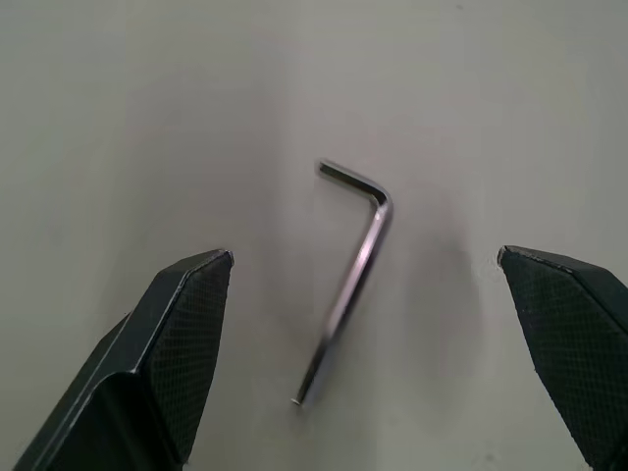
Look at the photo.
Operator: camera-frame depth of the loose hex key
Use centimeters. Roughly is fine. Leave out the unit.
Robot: 11
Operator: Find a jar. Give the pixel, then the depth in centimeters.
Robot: no jar in view
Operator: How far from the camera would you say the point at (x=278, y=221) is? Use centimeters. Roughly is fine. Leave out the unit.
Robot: 12
